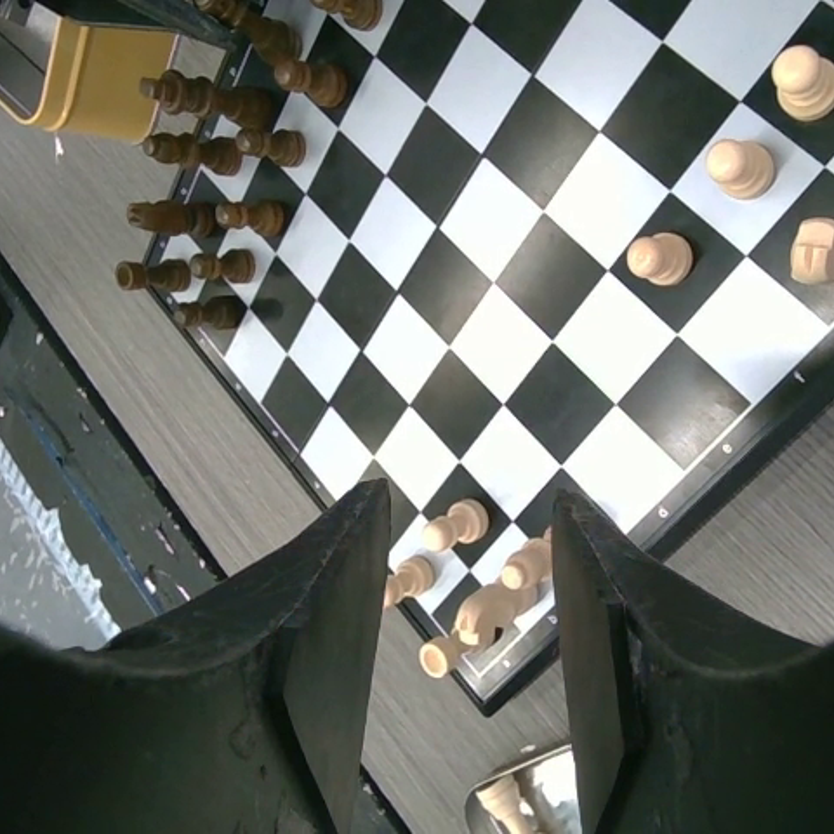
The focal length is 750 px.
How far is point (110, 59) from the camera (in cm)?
35.4
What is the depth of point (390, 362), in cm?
30.7
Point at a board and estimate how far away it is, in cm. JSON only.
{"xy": [457, 360], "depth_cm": 28.9}
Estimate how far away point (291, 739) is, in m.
0.075
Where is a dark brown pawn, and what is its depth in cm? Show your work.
Pixel: (320, 79)
Edges: (275, 79), (348, 89)
Size in pixels = √((348 − 275)² + (89 − 79)²) = 74 px
Physical size ≈ 2.9 cm
Depth = focal length × physical size / size in pixels = 750 × 2.9 / 74 = 29.4 cm
